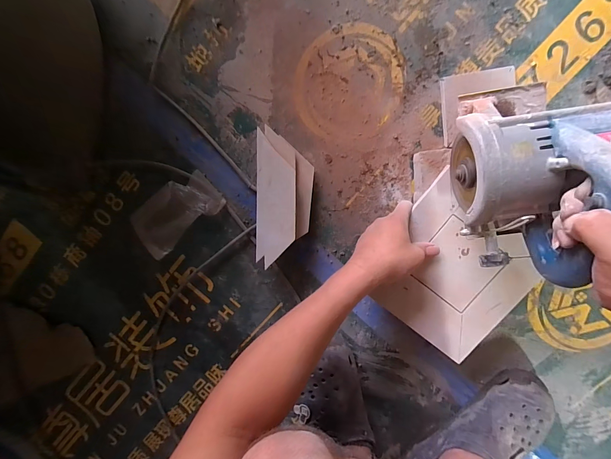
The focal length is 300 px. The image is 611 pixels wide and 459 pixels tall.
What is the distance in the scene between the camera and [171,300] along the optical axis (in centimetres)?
51.2

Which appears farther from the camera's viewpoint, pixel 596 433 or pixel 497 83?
pixel 596 433

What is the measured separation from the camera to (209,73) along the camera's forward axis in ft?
1.529

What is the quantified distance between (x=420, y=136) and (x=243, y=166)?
276mm

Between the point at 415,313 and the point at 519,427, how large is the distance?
0.234m

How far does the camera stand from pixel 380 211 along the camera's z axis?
472mm

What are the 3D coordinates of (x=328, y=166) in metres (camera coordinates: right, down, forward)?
(0.035, -0.099, 0.468)

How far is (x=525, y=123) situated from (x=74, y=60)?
22.83 inches

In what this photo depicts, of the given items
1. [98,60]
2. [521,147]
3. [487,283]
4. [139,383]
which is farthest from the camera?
[139,383]

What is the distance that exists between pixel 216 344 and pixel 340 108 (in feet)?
1.449

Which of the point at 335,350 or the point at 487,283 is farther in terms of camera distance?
the point at 335,350

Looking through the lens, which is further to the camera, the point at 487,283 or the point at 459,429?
the point at 459,429

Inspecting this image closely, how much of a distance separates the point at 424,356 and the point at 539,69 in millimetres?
463

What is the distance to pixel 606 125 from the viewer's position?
278mm

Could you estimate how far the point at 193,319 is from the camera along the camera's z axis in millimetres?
516

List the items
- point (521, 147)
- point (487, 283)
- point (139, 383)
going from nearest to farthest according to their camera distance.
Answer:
point (521, 147)
point (487, 283)
point (139, 383)

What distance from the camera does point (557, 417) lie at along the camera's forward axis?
19.36 inches

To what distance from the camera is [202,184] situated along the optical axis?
0.479 m

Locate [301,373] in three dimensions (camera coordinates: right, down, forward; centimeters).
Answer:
(-0.4, 15.7, 32.5)

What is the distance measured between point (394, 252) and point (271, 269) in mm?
214

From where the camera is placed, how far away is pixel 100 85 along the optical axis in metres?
0.455

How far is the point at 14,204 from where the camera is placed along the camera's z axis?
51.2 centimetres

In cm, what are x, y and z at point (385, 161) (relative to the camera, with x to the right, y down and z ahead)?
(12.3, -10.5, 45.9)
